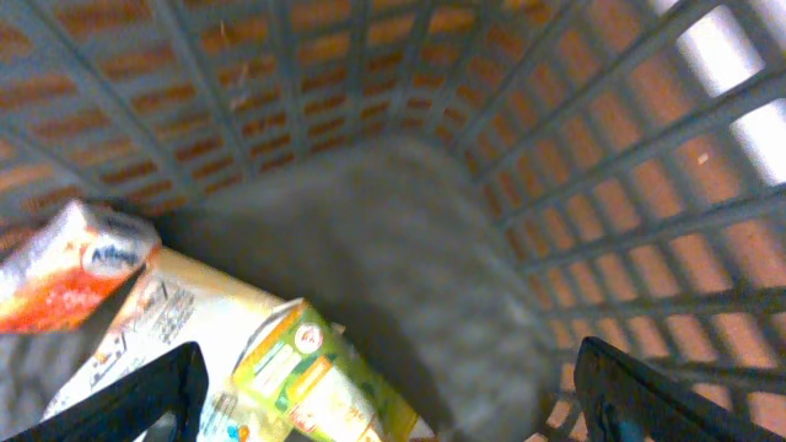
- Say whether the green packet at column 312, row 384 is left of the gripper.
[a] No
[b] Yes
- b
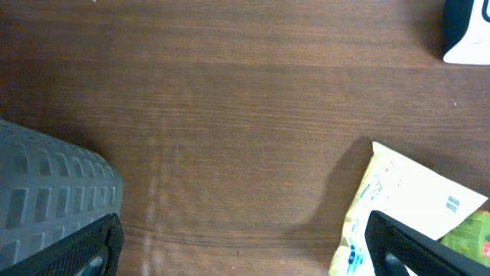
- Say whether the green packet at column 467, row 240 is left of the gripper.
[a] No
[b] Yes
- a
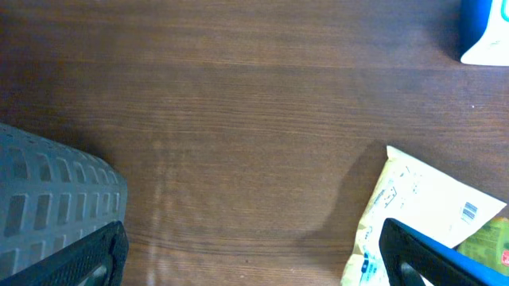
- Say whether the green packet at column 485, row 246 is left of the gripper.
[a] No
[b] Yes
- a
